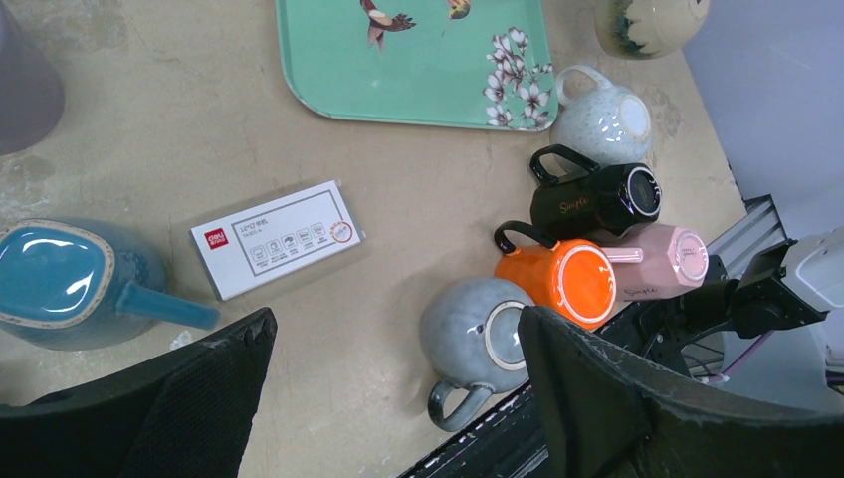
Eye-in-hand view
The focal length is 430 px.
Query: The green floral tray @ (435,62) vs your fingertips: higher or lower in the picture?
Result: higher
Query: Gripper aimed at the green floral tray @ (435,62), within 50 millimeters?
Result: no
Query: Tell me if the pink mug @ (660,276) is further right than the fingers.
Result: yes
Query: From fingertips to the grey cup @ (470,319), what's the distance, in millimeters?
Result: 188 millimeters
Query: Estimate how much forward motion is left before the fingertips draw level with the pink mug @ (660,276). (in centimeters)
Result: 17.1 centimeters
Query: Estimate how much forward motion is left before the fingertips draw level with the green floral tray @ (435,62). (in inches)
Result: 14.0 inches
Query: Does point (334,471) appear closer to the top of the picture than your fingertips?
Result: no
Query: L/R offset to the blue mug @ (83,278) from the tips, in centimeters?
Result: left by 16.1 centimeters
